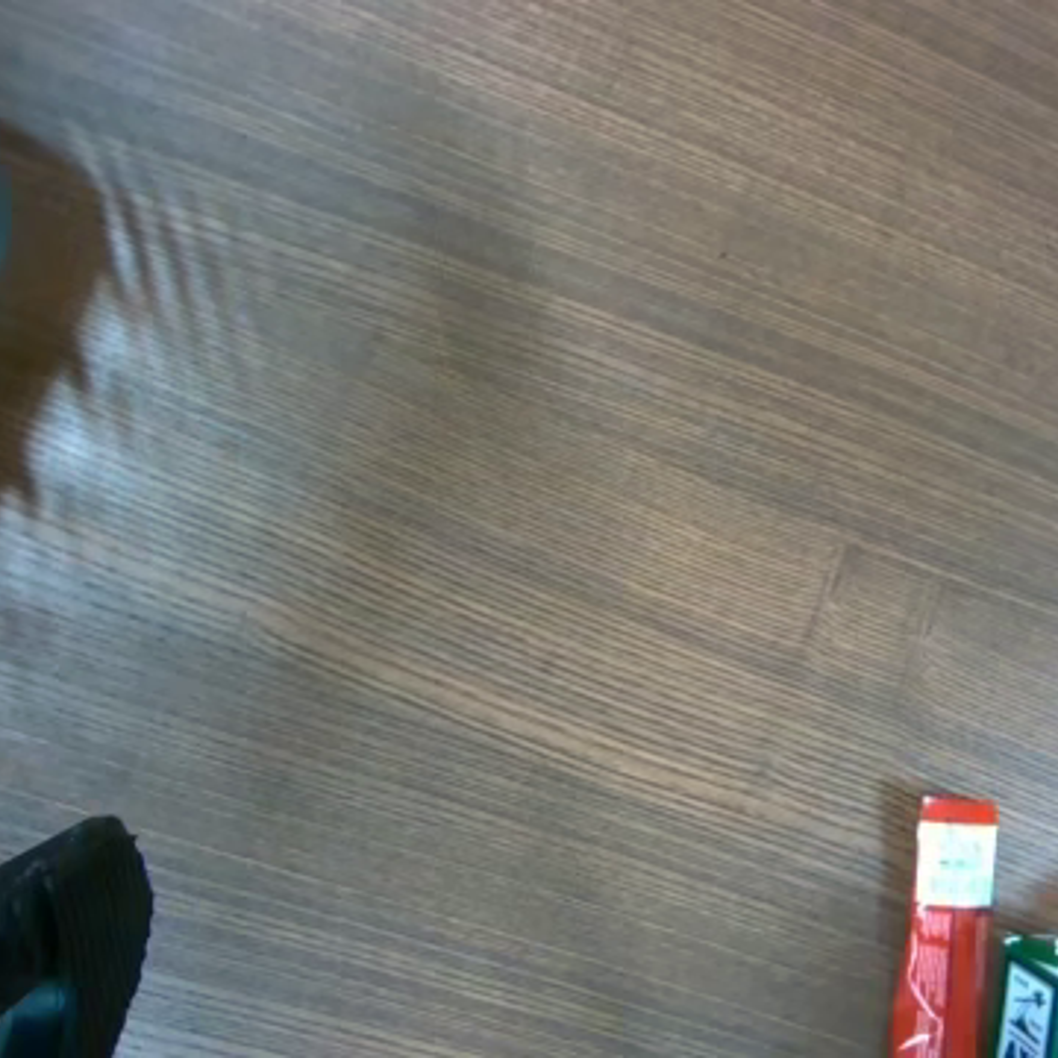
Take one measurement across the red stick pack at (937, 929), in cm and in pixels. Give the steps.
Physical size ≈ 2.7 cm
Endpoints: (908, 926), (990, 935)
Size in pixels = √((990 - 908)² + (935 - 926)²) = 82 px
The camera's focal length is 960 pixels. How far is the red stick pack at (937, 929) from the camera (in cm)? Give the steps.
Distance = focal length × physical size / size in pixels = 960 × 2.7 / 82 = 31.6 cm
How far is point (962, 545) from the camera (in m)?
0.326
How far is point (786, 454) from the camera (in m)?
0.319
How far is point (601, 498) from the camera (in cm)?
30.5
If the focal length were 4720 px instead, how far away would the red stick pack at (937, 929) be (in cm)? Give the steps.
Distance = focal length × physical size / size in pixels = 4720 × 2.7 / 82 = 155.4 cm
